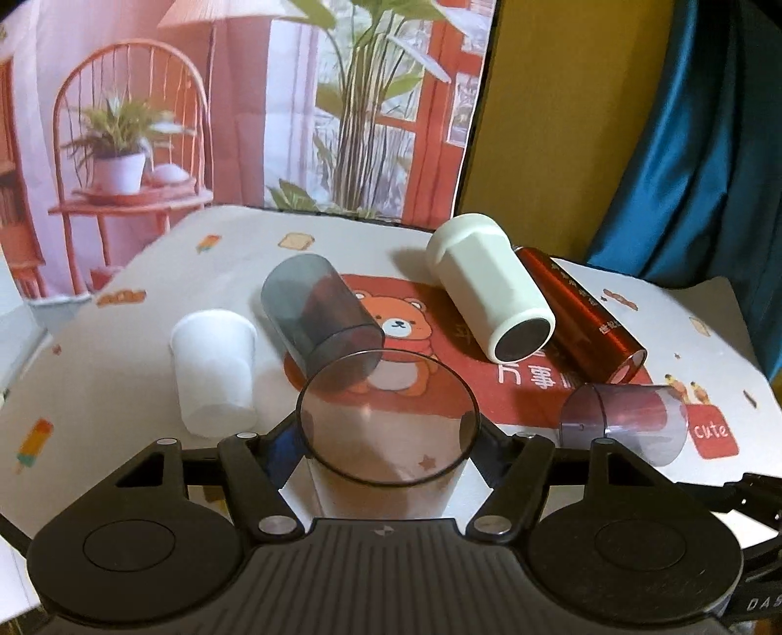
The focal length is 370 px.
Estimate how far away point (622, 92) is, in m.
0.381
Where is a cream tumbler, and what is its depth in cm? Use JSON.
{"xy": [470, 256], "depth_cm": 32.0}
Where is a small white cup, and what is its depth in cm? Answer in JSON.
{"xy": [213, 345], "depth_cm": 21.1}
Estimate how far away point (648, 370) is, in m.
0.342
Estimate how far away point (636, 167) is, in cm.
41.1
